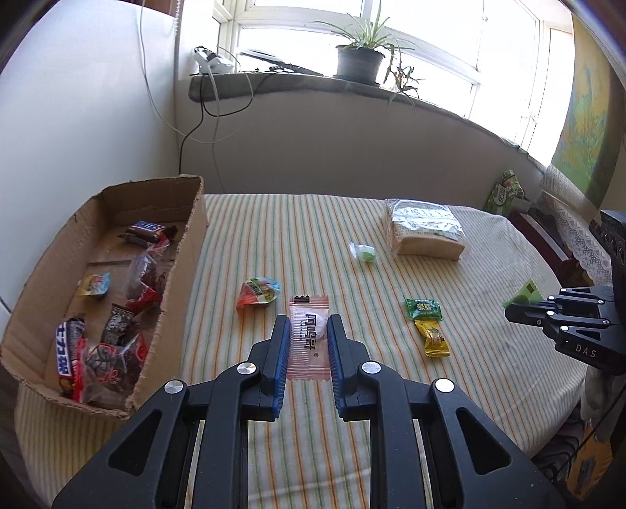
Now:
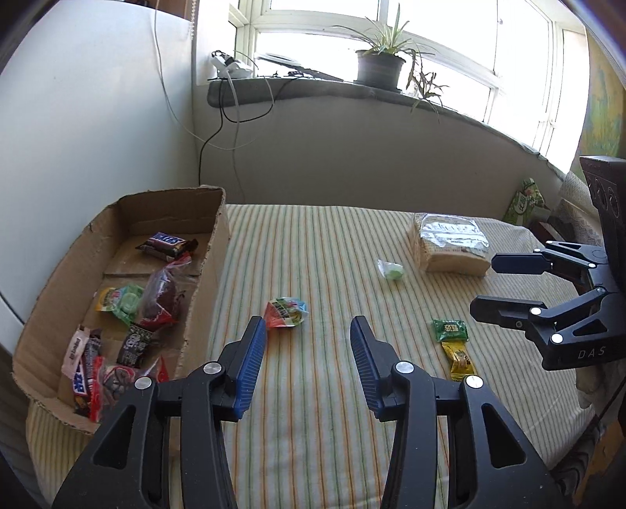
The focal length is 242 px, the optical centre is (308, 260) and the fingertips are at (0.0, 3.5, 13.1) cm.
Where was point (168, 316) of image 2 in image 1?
[153, 293]
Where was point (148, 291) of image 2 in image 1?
[130, 273]
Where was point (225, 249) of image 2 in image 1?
[202, 236]
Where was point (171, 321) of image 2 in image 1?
[155, 299]
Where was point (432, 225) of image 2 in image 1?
[404, 210]
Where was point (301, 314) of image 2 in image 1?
[273, 292]
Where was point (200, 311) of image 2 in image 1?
[176, 293]
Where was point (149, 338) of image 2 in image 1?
[130, 319]
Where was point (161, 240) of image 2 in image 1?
[142, 228]
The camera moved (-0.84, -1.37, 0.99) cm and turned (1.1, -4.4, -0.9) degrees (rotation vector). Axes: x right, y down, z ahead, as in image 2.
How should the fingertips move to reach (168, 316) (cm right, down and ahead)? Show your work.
In image 1: (153, 293)
Lens distortion: too large to triangulate
Estimated depth ≈ 15.3 cm
Right of the camera ≈ -10.3 cm
Down from the camera ≈ 4.1 cm
From the fingertips = (right, down, depth) - fingertips = (-10.3, 4.1, 15.3) - (0.0, 3.5, 13.1) = (-10.3, 0.6, 2.2) cm
Would closing now pinch that exact spot? no
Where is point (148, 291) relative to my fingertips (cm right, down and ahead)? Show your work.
In image 1: (130, 273)
Lens distortion: too large to triangulate
Estimated depth ≈ 16.6 cm
Right of the camera ≈ -13.2 cm
Down from the camera ≈ 2.5 cm
From the fingertips = (right, down, depth) - fingertips = (-13.2, 2.5, 16.6) - (0.0, 3.5, 13.1) = (-13.2, -1.0, 3.5) cm
Would closing now pinch that exact spot? no
